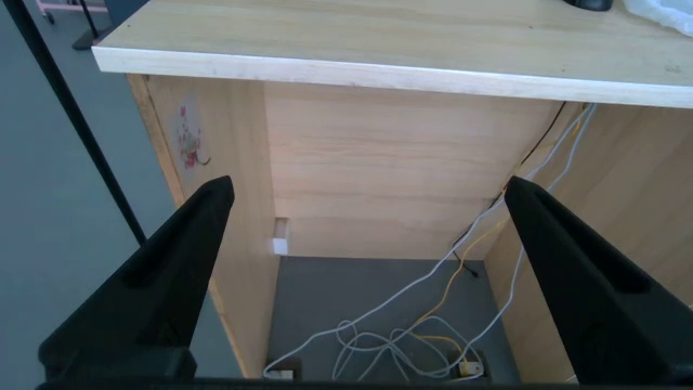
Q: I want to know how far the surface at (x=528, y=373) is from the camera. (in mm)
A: ~1029 mm.
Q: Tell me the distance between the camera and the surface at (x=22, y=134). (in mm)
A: ~1561 mm.
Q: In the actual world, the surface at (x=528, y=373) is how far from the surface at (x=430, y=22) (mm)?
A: ~1047 mm.
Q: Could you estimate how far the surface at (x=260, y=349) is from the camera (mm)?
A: ~925 mm.
